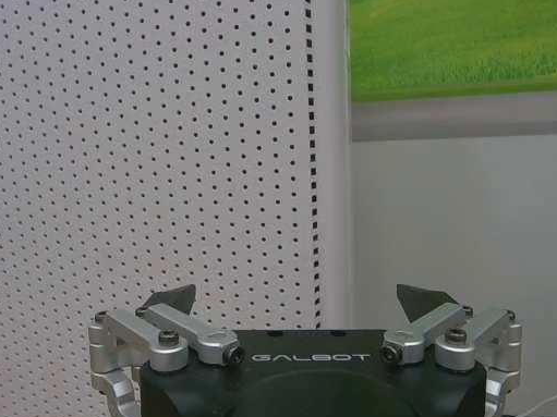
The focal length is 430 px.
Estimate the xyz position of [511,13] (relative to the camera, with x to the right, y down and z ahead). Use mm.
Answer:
(452, -378, 816)

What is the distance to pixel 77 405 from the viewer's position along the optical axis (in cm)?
55.3

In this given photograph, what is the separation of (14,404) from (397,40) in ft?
2.97

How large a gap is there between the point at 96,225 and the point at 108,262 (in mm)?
45

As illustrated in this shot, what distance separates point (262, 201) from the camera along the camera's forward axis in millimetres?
442

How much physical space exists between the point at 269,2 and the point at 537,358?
0.95m

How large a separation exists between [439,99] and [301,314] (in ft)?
2.04

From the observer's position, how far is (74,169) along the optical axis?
0.48 m

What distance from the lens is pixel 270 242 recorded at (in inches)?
17.67

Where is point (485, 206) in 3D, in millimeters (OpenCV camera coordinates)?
(435, -5, 903)

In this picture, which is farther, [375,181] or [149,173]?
[375,181]

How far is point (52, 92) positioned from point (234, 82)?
214 mm

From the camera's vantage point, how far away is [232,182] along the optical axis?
44.5 centimetres

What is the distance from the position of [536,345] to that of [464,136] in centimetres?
48.3

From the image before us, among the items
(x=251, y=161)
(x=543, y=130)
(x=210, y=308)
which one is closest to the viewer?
(x=251, y=161)

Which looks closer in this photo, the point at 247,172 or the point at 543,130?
the point at 247,172

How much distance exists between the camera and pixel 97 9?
439 millimetres

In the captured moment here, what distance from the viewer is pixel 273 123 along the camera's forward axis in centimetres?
42.6

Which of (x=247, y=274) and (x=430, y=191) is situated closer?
(x=247, y=274)

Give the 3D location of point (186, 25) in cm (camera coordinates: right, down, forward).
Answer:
(-9.2, -18.4, 42.2)

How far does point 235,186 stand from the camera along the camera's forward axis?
44.5 centimetres

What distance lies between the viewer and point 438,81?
2.859ft

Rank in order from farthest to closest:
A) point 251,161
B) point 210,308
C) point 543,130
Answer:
point 543,130, point 210,308, point 251,161
